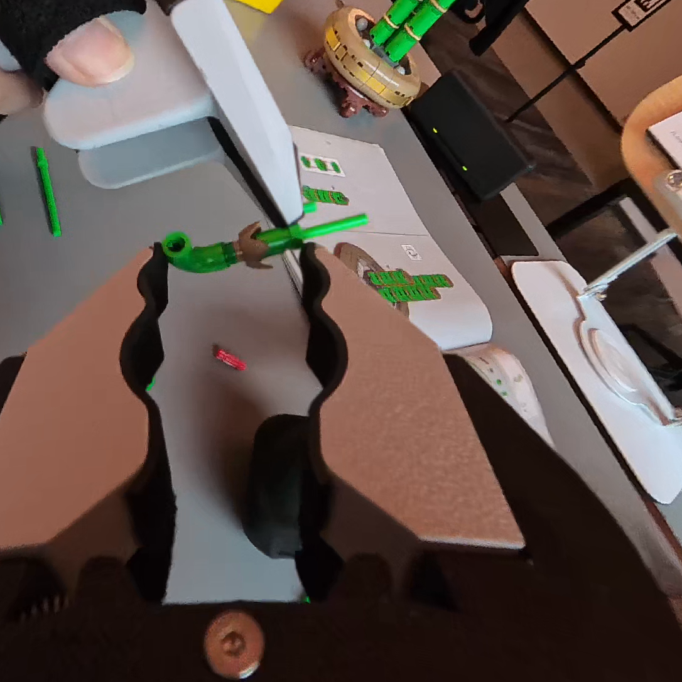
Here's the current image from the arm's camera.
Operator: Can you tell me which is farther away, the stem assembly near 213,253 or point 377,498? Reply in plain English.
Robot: Farther: the stem assembly near 213,253
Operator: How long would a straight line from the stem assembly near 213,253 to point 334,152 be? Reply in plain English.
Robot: Somewhere around 29.4 centimetres.
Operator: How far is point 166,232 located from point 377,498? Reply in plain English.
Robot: Around 21.0 centimetres.
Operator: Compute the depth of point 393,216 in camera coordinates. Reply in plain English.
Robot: It's about 41.0 centimetres away.
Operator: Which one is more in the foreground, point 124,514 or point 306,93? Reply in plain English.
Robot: It looks like point 124,514 is nearer.
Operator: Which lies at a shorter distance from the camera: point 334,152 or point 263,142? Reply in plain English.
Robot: Should be point 263,142.
